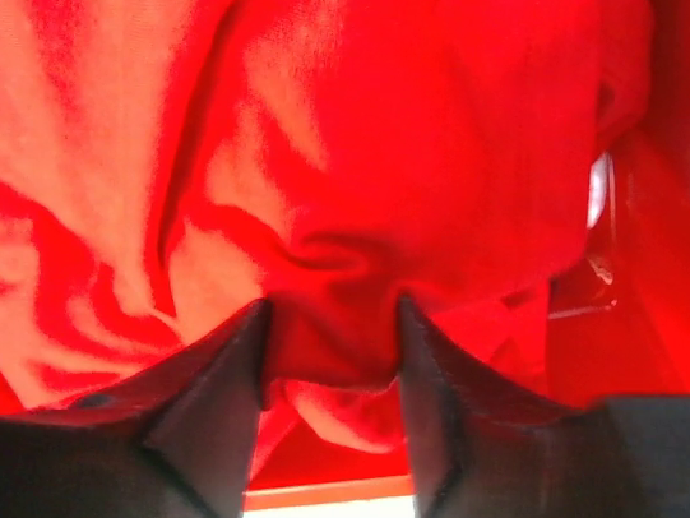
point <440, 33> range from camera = 11.5 centimeters
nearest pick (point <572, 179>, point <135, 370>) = point <572, 179>
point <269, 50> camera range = 11.5 centimeters
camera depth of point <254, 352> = 13.0 centimeters
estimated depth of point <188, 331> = 17.6 centimeters
